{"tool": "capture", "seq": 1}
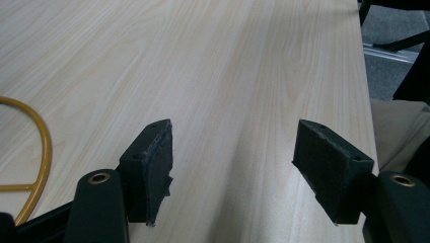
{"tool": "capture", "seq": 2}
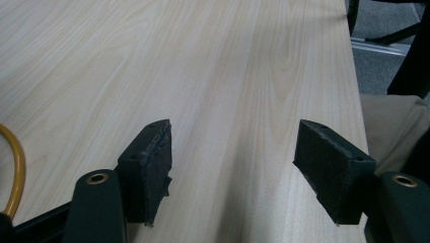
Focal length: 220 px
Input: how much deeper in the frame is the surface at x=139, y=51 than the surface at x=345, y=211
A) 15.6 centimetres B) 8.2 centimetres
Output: A
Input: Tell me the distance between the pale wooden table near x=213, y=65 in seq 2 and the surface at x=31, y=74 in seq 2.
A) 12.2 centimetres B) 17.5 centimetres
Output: B
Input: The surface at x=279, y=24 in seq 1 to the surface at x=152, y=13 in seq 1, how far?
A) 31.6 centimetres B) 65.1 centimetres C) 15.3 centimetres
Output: C
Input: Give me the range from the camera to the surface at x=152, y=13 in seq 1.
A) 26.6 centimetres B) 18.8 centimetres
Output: A
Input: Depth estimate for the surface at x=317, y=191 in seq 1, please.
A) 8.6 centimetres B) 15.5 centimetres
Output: A
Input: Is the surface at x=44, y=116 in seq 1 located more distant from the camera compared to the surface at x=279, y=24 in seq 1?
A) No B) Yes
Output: A
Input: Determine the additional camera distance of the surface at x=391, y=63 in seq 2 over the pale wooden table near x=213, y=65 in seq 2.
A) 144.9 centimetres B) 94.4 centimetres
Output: B
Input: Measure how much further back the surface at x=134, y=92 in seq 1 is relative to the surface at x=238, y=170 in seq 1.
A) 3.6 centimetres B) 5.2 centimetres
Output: A
